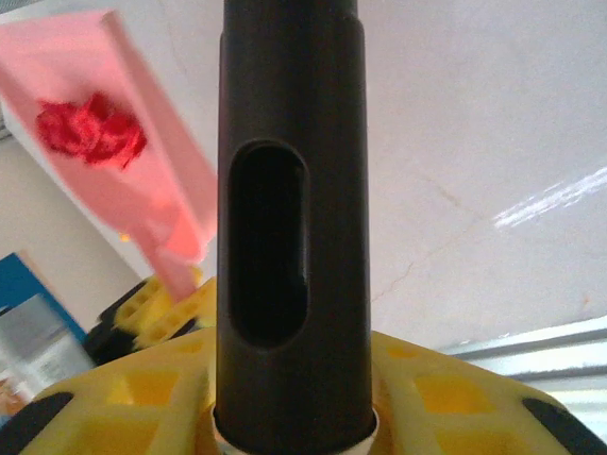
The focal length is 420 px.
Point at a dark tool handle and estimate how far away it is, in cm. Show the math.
Location: (293, 324)
Edges: (219, 199), (366, 199)
Size in pixels = 366 - 219 = 147 px
Real size ≈ 2.1 cm
Depth = focal length · real size / size in pixels = 420 · 2.1 / 147 = 6.0 cm
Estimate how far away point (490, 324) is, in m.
0.33
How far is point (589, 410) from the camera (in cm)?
31.1
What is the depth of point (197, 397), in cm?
7.0
